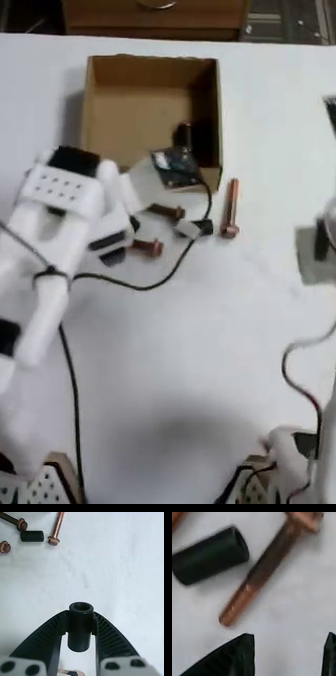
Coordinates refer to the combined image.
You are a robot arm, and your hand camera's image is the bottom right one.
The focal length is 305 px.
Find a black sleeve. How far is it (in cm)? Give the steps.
Location: (209, 555)
Opposite edges: (201, 540), (216, 574)
Span in pixels = √((216 − 201)² + (574 − 540)²) = 37 px
Physical span ≈ 1.7 cm
Distance from the camera = focal length × physical span / span in pixels = 305 × 1.7 / 37 = 14.0 cm
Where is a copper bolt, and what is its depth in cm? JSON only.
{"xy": [269, 560], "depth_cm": 14.5}
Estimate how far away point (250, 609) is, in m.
0.166
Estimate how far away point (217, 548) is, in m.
0.141
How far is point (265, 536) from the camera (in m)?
0.153
